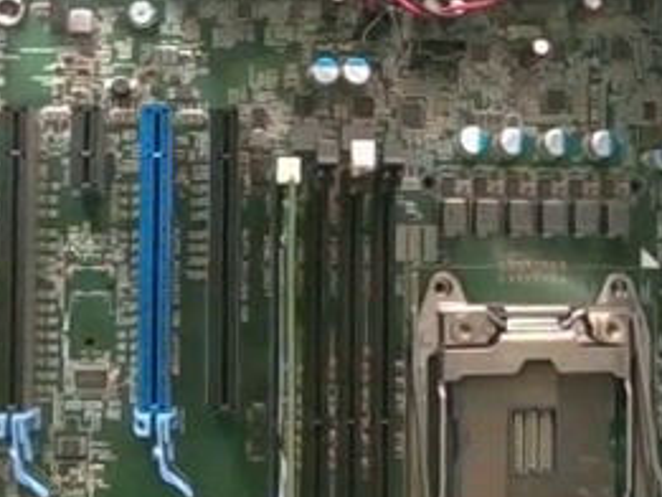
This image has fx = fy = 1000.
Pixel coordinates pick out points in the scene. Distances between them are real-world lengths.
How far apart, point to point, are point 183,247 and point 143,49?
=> Straight line: 0.062 m.
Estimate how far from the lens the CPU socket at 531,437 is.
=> 0.310 m, roughly.
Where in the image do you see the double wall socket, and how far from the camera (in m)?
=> There isn't a double wall socket in this view.
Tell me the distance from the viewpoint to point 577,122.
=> About 0.316 m from the camera.
